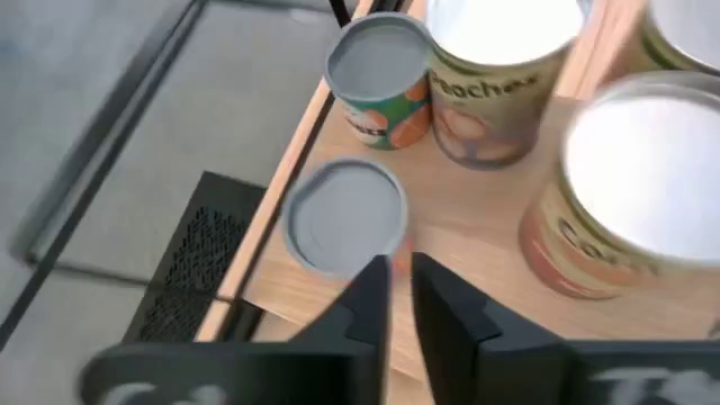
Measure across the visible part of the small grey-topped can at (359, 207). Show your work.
Real size ~ 6.0 cm
Endpoints: (301, 261), (394, 176)
Size in the image = sqrt((394 - 301)**2 + (261 - 176)**2) = 126 px
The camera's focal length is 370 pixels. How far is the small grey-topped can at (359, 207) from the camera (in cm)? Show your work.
Depth = focal length * real size / size in the image = 370 * 6.0 / 126 = 17.6 cm
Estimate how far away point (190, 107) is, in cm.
149.0
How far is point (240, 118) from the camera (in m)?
1.40
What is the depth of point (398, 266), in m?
0.22
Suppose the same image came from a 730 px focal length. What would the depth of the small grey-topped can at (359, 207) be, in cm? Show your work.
Depth = focal length * real size / size in the image = 730 * 6.0 / 126 = 34.8 cm
